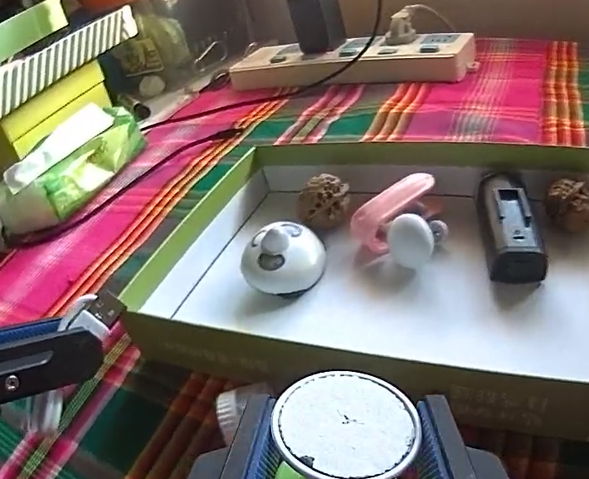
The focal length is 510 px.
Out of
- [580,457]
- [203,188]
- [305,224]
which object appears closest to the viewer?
[580,457]

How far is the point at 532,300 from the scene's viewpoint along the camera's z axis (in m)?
0.204

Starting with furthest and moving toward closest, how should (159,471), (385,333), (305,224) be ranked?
(305,224), (385,333), (159,471)

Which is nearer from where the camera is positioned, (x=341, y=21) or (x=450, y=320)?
(x=450, y=320)

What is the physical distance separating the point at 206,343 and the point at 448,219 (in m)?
0.143

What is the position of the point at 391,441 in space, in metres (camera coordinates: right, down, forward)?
(0.020, 0.043, 0.102)

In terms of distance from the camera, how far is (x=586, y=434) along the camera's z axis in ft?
0.462

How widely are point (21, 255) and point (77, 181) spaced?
0.078 metres

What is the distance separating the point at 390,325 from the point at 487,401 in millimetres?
72

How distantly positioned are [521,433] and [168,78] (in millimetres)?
608

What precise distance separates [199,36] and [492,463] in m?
0.658

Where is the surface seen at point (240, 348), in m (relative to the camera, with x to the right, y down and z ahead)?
(-0.021, 0.042, 0.193)

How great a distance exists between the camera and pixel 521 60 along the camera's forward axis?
1.438ft

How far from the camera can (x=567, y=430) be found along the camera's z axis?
143 millimetres

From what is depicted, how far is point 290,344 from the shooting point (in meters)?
0.176

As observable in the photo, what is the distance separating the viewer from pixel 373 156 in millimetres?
286

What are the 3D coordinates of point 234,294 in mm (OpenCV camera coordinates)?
(-31, 28, 263)

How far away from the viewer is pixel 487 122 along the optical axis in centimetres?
33.5

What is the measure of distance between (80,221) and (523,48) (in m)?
0.450

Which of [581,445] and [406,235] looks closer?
[581,445]

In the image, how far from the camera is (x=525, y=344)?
0.188 meters

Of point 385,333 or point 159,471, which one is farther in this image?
point 385,333

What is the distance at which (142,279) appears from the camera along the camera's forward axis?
239mm
